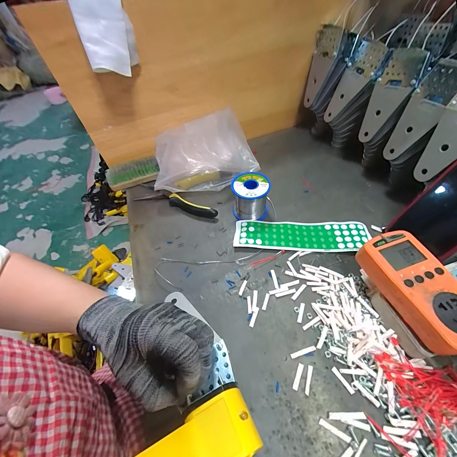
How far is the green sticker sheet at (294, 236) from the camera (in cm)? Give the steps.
Endpoints: (233, 236), (371, 237)
Physical size ≈ 23.3 cm
Size in pixels = sqrt((371 - 233)^2 + (237 - 236)^2) = 138 px
Focal length ≈ 220 px
Distance from the camera = focal length * physical size / size in pixels = 220 * 23.3 / 138 = 37.1 cm
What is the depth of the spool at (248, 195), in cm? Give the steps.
Endpoints: (250, 171), (250, 220)
Physical size ≈ 8.7 cm
Size in pixels = 220 - 171 = 49 px
Distance from the camera = focal length * physical size / size in pixels = 220 * 8.7 / 49 = 39.1 cm
